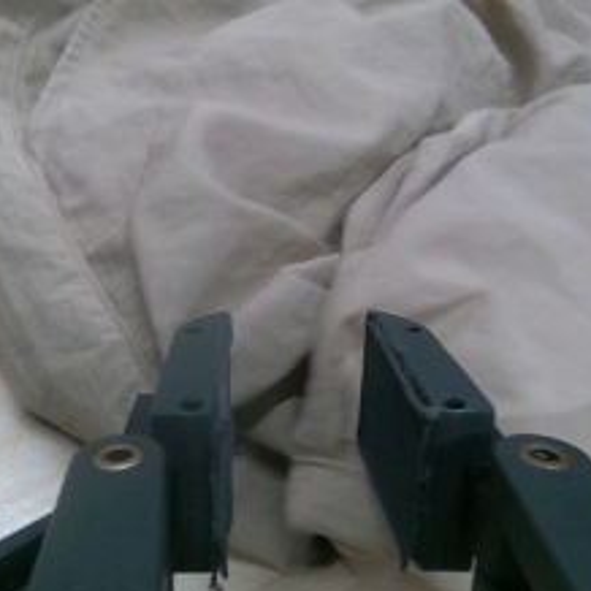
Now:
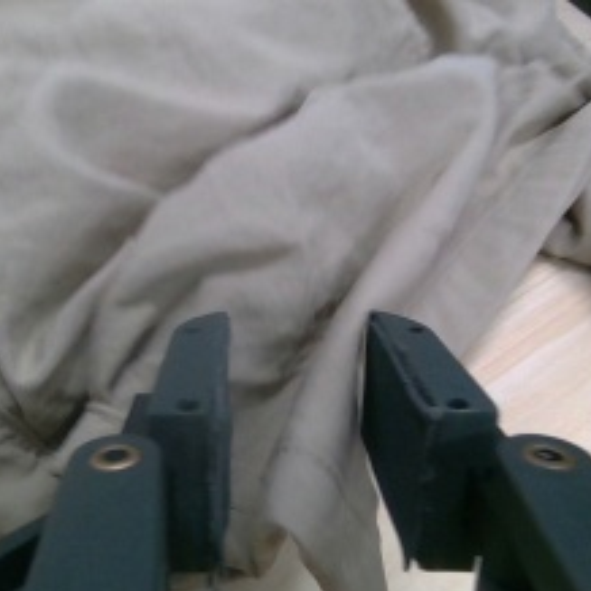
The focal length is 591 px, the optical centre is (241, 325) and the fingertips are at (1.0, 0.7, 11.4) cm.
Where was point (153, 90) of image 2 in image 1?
[273, 119]
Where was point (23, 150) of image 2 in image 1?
[181, 179]
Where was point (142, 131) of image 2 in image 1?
[268, 158]
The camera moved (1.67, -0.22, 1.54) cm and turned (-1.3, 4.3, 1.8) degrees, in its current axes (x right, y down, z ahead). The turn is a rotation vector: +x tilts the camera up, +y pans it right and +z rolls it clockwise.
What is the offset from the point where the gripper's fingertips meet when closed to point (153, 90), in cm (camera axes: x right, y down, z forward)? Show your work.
In image 1: (273, 119)
Lens distortion: small
Without the rotation = (273, 119) rotated by (1.3, -4.3, -1.8) degrees = (222, 104)
Parallax in x = 222 - 153 = 69 px
Pixels from centre = 222 - 241 = -19 px
Depth = (focal length · move right - pixels from centre · move ahead) / parallax = (591 · 1.67 - (-19) · 1.54) / 69 = (986.97 - (-29.26)) / 69 = 1016.23 / 69 = 14.7 cm
Right of the camera = (x - centre x) · depth / focal length = (153 - 241) · 14.7 / 591 = -2.2 cm
Down from the camera = (y - centre y) · depth / focal length = (90 - 325) · 14.7 / 591 = -5.8 cm
Offset = (right, down, depth) - fingertips = (-2.2, -5.8, 14.7) - (1.0, 0.7, 11.4) = (-3.2, -6.5, 3.3) cm
If I closed now, would that point be between the fingertips? no
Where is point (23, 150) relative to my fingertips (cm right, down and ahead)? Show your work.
In image 1: (181, 179)
Lens distortion: small
Without the rotation = (181, 179) rotated by (1.3, -4.3, -1.8) degrees = (130, 166)
Parallax in x = 130 - 23 = 107 px
Pixels from centre = 130 - 241 = -111 px
Depth = (focal length · move right - pixels from centre · move ahead) / parallax = (591 · 1.67 - (-111) · 1.54) / 107 = (986.97 - (-170.94)) / 107 = 1157.91 / 107 = 10.8 cm
Right of the camera = (x - centre x) · depth / focal length = (23 - 241) · 10.8 / 591 = -4.0 cm
Down from the camera = (y - centre y) · depth / focal length = (150 - 325) · 10.8 / 591 = -3.2 cm
Offset = (right, down, depth) - fingertips = (-4.0, -3.2, 10.8) - (1.0, 0.7, 11.4) = (-5.0, -3.9, -0.6) cm
If I closed now, would that point be between the fingertips? no
